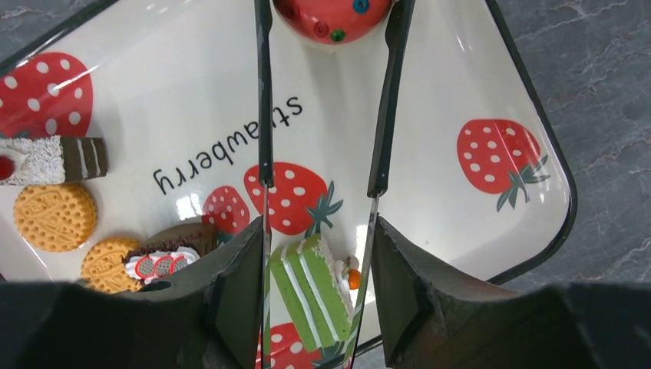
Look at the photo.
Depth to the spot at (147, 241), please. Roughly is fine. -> 20 centimeters
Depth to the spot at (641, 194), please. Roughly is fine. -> 22 centimeters
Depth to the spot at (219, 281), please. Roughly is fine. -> 8 centimeters
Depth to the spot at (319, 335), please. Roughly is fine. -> 20 centimeters
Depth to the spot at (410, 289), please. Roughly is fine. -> 8 centimeters
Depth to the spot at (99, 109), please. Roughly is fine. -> 21 centimeters
